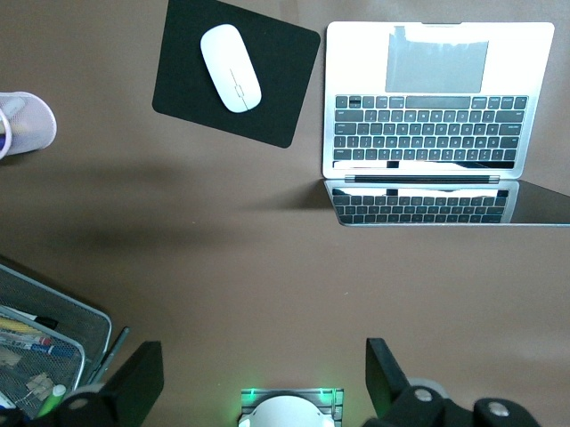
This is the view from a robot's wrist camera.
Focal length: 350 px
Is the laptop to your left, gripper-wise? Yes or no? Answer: No.
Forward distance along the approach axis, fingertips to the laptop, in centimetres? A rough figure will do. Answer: Approx. 34 cm.
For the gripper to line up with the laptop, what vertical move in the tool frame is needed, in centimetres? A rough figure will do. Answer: 20 cm up.
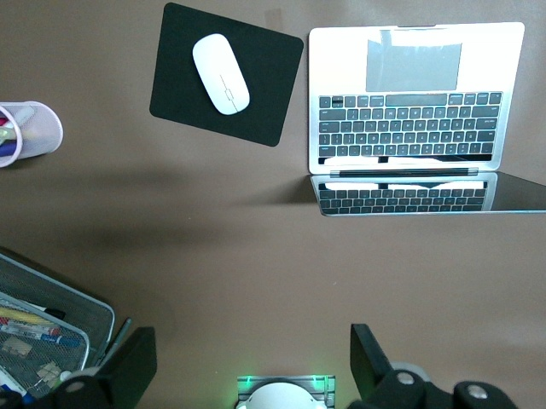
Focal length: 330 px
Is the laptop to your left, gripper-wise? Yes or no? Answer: No.
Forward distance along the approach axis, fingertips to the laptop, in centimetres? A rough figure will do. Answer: Approx. 35 cm.
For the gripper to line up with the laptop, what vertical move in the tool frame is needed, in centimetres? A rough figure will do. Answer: 19 cm up.
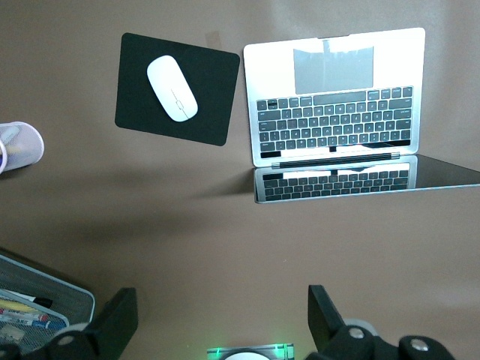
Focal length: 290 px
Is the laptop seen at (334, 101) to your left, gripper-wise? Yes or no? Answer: No.
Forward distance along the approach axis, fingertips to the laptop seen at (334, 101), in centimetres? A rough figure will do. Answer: Approx. 36 cm.
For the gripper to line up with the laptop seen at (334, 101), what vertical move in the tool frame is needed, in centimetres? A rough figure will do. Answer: 17 cm up.
